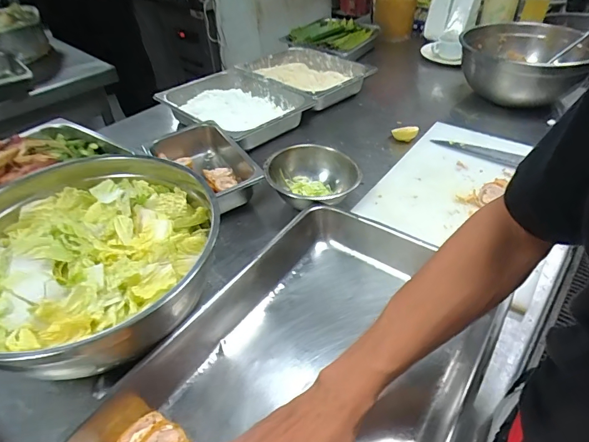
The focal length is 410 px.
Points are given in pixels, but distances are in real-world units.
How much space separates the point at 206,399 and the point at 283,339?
0.404 feet

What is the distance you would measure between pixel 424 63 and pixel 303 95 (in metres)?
0.648

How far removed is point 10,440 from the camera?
0.468 m

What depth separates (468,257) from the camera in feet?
1.273

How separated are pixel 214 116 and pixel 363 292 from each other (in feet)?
2.303

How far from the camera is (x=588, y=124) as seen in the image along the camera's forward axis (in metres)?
0.275

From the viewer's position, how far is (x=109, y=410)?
467 mm

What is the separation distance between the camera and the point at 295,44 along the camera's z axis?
55.58 inches

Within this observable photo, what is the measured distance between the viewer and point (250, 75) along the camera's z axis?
1158 millimetres

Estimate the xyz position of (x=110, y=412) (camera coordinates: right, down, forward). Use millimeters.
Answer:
(-209, 218, 465)

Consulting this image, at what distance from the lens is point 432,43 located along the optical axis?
4.700 feet

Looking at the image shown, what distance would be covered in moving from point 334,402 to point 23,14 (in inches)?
82.07

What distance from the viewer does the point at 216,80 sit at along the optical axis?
3.753 feet

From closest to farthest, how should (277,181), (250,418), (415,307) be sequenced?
1. (415,307)
2. (250,418)
3. (277,181)

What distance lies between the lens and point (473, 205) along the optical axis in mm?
751

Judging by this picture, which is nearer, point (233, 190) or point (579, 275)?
point (579, 275)

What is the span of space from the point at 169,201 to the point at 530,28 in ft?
3.774

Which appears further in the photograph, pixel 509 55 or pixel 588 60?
pixel 509 55

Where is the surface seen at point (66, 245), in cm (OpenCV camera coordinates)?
(-30.4, 3.3, 54.5)

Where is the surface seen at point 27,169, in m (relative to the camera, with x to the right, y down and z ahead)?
(-0.501, -0.096, 0.768)

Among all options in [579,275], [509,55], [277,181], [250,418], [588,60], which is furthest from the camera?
[509,55]

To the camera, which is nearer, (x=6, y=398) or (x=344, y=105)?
(x=6, y=398)

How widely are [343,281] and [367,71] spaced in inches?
29.13
